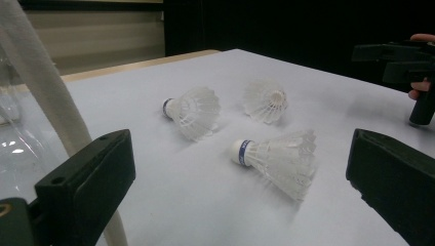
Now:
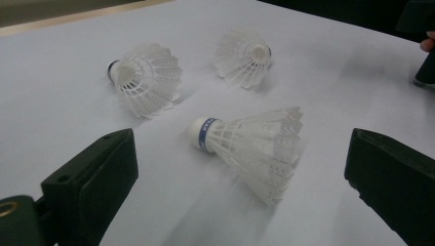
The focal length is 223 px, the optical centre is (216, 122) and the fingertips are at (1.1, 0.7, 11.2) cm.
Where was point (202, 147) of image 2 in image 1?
[240, 162]
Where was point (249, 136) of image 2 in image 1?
[277, 152]
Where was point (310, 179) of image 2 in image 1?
[325, 189]
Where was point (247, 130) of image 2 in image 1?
[276, 147]
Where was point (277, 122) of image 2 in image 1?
[297, 143]
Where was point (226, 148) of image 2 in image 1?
[261, 159]
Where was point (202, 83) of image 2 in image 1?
[232, 118]
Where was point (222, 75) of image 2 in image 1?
[248, 113]
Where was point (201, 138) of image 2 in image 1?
[241, 154]
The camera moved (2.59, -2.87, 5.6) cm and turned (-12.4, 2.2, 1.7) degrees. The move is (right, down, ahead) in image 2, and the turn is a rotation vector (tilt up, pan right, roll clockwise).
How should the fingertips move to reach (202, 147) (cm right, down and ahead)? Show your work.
In image 1: (240, 162)
Lens distortion: small
Corrected for the turn = (240, 162) rotated by (12.4, -2.2, -1.7) degrees = (231, 113)
Disparity in y = 113 − 147 = -34 px
Pixels from centre = 113 − 122 = -9 px
Depth = (focal length × move down − pixels from centre × move ahead) ÷ disparity = (223 × (-2.87) − (-9) × 5.6) ÷ (-34) = (-640.01 − (-50.4)) ÷ (-34) = -589.61 ÷ (-34) = 17.3 cm
Right of the camera = (x − centre x) × depth ÷ focal length = (202 − 216) × 17.3 ÷ 223 = -1.1 cm
Down from the camera = (y − centre y) × depth ÷ focal length = (147 − 122) × 17.3 ÷ 223 = 1.9 cm
From the fingertips = (right, down, depth) − fingertips = (-1.1, 1.9, 17.3) − (1.1, 0.7, 11.2) = (-2.2, 1.2, 6.1) cm
Would closing now pinch that exact spot? no
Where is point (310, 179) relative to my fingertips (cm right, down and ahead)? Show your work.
In image 1: (325, 189)
Lens distortion: small
Corrected for the turn = (325, 189) rotated by (12.4, -2.2, -1.7) degrees = (312, 135)
Disparity in y = 135 − 179 = -44 px
Pixels from centre = 135 − 122 = 13 px
Depth = (focal length × move down − pixels from centre × move ahead) ÷ disparity = (223 × (-2.87) − 13 × 5.6) ÷ (-44) = (-640.01 − 72.8) ÷ (-44) = -712.81 ÷ (-44) = 16.2 cm
Right of the camera = (x − centre x) × depth ÷ focal length = (310 − 216) × 16.2 ÷ 223 = 6.8 cm
Down from the camera = (y − centre y) × depth ÷ focal length = (179 − 122) × 16.2 ÷ 223 = 4.1 cm
From the fingertips = (right, down, depth) − fingertips = (6.8, 4.1, 16.2) − (1.1, 0.7, 11.2) = (5.7, 3.4, 5.0) cm
Would closing now pinch that exact spot? no
